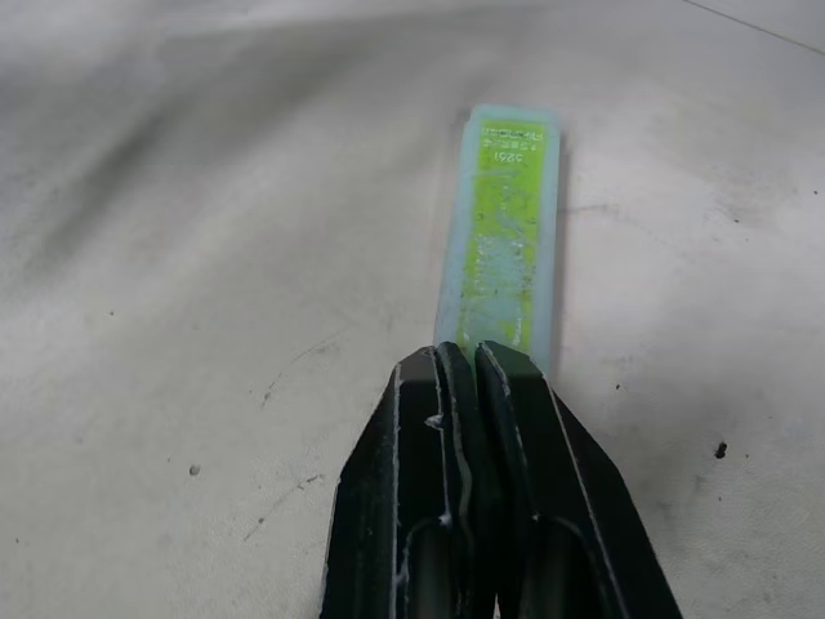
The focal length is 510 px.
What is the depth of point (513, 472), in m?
0.063
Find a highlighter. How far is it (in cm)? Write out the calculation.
Pixel: (504, 234)
Edge pixels: (450, 231), (555, 243)
Size in the image = sqrt((555 - 450)**2 + (243 - 231)**2) = 106 px
True size ~ 2.4 cm
Distance from the camera = focal length * true size / size in the image = 510 * 2.4 / 106 = 11.5 cm
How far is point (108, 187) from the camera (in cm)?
13.8
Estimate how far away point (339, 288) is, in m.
0.121
